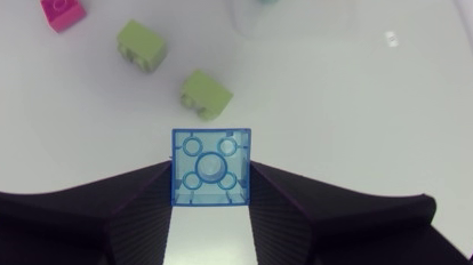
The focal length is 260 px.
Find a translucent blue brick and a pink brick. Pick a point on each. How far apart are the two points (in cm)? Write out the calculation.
Translucent blue brick: at (210, 151), depth ≈ 9.7 cm
Pink brick: at (63, 9), depth ≈ 18.1 cm
Gap across the image ≈ 15.6 cm
Depth gap = 18.1 − 9.7 = 8.4 cm
Distance = √(gap across the image² + depth gap²) = √(15.6² + 8.4²) = 17.7 cm
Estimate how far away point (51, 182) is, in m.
0.174
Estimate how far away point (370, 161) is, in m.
0.215
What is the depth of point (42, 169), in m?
0.174
